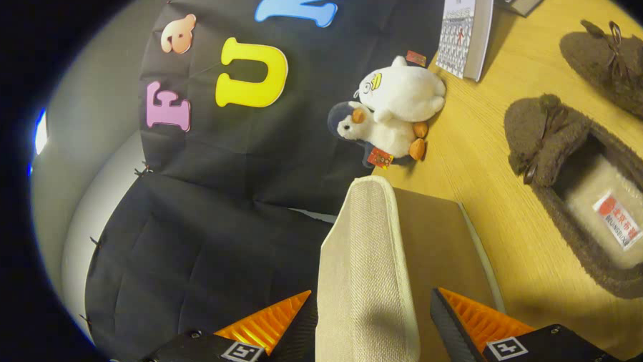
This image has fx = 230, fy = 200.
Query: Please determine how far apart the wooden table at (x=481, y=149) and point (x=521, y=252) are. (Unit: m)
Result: 0.191 m
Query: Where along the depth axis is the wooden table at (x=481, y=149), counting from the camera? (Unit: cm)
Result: 29.4 cm
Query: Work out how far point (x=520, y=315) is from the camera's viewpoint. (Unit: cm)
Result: 13.9 cm
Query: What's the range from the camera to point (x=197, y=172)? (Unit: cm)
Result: 106.9 cm
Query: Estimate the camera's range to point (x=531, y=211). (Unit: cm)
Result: 17.9 cm
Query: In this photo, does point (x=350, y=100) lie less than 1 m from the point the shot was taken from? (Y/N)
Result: Y
